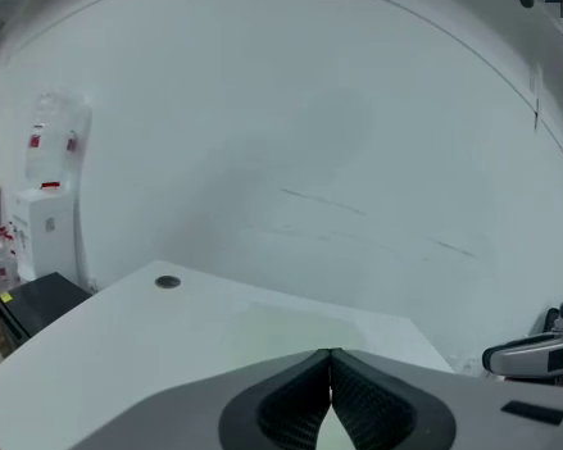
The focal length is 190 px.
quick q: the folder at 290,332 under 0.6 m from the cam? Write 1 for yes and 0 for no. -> 1
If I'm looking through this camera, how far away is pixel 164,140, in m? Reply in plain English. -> It's roughly 0.779 m from the lens.
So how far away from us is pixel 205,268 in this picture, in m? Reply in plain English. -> Somewhere near 0.836 m.
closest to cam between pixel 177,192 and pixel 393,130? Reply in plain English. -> Looks like pixel 393,130.
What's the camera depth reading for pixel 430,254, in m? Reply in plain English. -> About 0.717 m from the camera.
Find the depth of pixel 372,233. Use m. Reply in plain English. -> 0.738 m from the camera.
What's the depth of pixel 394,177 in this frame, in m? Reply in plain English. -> I'd say 0.700 m.
